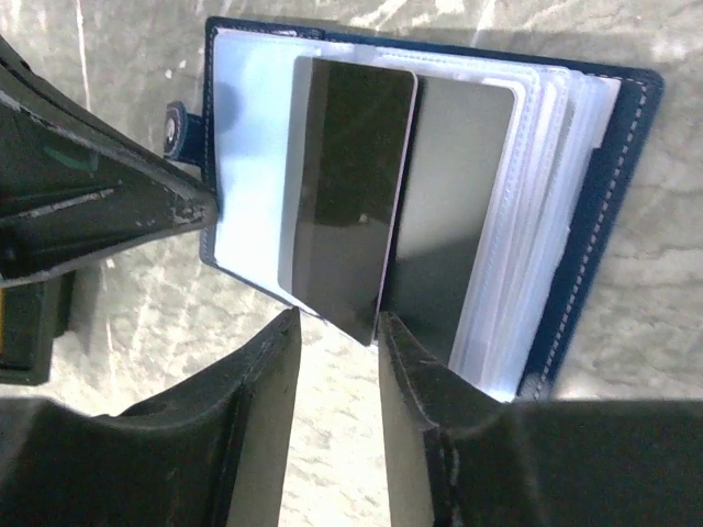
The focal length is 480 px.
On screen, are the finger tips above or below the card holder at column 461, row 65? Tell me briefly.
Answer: The finger tips appear below the card holder at column 461, row 65 in the 2D image.
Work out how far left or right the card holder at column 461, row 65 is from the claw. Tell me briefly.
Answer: Estimate: 3.3 centimetres right.
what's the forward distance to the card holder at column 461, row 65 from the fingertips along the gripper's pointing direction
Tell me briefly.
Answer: 3.4 centimetres along the approach axis.
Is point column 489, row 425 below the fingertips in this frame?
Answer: Yes.
